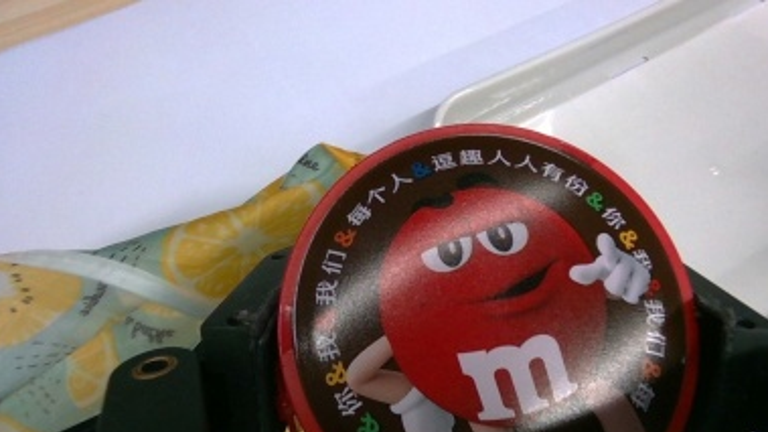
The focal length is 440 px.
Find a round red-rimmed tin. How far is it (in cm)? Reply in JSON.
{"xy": [448, 234], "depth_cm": 7.1}
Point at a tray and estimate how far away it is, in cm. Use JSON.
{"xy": [702, 94], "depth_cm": 29.2}
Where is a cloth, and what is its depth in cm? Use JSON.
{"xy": [57, 327], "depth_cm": 16.0}
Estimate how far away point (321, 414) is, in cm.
6.5
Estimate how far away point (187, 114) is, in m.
0.265
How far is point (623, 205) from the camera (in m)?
0.076
